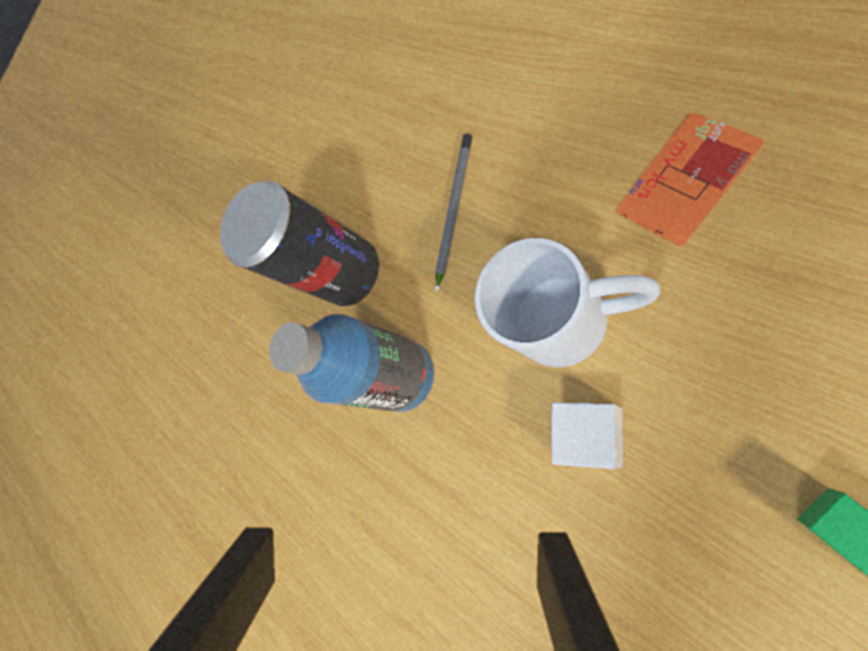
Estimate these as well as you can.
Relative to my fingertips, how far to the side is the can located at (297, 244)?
Left 3.8 in.
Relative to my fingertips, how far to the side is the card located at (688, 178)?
Right 6.9 in.
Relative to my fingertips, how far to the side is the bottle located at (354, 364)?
Left 1.9 in.
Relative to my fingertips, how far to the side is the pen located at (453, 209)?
Right 0.6 in.
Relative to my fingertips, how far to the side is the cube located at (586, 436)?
Right 3.7 in.
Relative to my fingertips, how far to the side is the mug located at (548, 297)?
Right 3.3 in.
